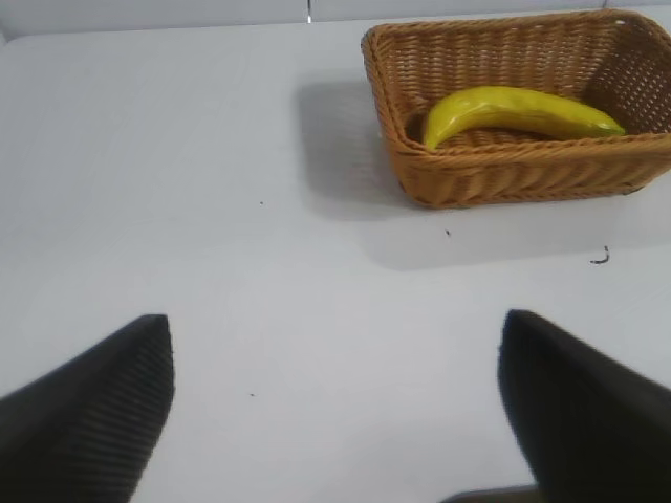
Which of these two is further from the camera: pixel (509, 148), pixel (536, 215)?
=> pixel (536, 215)
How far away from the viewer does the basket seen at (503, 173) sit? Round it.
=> ~39 cm
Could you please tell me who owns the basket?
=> Sorry, I can't tell from the photo.
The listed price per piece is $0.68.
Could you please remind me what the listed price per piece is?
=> $0.68 per piece.
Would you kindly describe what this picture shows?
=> A brown woven basket holding a yellow banana-shaped item sits on a white surface with a few small dark marks, with dark blurry shapes at the lower edges of the view.
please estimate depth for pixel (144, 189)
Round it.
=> ~44 cm
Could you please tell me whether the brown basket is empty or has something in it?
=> The basket has a yellow banana-shaped item in it.
